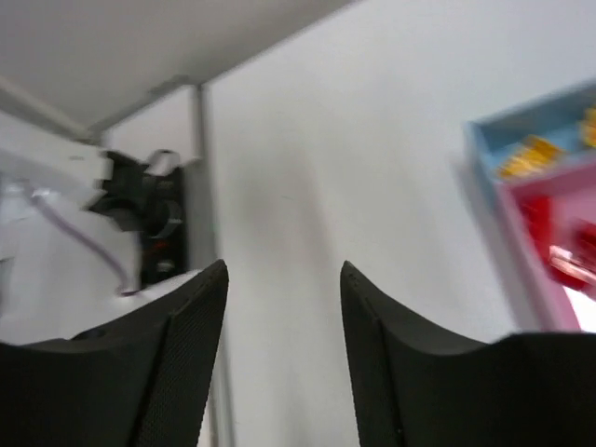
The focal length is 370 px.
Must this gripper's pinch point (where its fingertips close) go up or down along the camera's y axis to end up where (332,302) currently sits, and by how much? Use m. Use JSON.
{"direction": "down", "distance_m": 0.070}

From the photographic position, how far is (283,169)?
21.23 inches

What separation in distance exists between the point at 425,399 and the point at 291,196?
1.526 feet

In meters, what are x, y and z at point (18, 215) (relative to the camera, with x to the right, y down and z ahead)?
(-0.637, -0.031, 0.819)

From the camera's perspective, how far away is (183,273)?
1.758 ft

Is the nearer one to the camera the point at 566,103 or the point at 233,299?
the point at 566,103

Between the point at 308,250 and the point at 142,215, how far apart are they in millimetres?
240

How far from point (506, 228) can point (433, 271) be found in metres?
0.084

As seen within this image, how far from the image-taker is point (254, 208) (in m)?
0.536

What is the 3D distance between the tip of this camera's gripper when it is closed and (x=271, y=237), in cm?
35.5

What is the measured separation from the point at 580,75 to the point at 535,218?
0.194 metres

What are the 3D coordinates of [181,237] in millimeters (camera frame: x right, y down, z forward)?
(-181, 12, 562)

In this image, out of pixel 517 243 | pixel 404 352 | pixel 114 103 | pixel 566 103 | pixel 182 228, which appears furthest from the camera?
pixel 114 103

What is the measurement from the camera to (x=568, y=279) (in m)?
0.331

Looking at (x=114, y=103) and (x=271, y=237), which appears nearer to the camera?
(x=271, y=237)

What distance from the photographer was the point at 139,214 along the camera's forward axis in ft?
1.645

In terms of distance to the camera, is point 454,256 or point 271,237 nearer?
point 454,256

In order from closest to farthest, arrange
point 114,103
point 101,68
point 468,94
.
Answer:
point 468,94, point 101,68, point 114,103

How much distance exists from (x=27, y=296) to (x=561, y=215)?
2.826 ft

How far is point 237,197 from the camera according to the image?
1.831 feet

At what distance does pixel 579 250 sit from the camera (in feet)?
1.103

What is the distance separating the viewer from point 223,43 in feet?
2.262

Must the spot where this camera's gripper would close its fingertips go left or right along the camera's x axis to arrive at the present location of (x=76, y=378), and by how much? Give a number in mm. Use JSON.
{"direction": "left", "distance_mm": 24}

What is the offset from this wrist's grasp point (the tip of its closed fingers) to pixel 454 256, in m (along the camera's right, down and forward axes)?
(0.175, 0.013, 0.242)

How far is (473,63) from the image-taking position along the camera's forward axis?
18.49 inches

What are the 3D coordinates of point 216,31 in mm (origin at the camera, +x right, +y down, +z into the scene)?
(-150, -364, 666)

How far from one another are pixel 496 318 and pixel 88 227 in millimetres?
683
